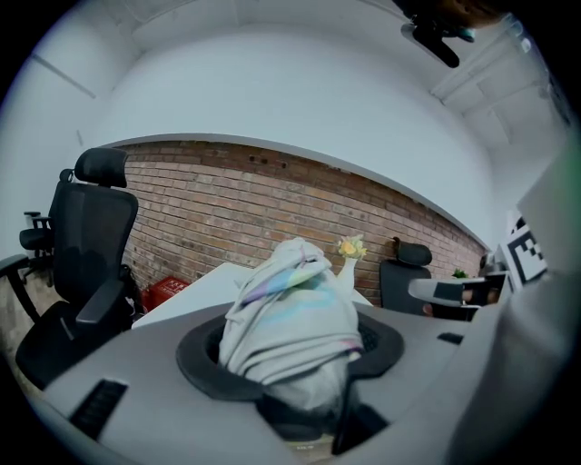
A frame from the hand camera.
In camera coordinates, the spot at pixel (359, 205) has a depth of 79.4 cm.
Looking through the camera, the spot at pixel (377, 270) is about 82.2 cm away.
Of the spot at pixel (205, 214) and the spot at pixel (369, 311), the shallower in depth is the spot at pixel (369, 311).
The distance between the camera and the spot at pixel (247, 173) comes out to 74.8 cm.
The camera sees the spot at pixel (226, 218) at a depth of 75.1 cm.
The distance from the spot at pixel (377, 270) to the spot at pixel (247, 173) is 103.5 cm.
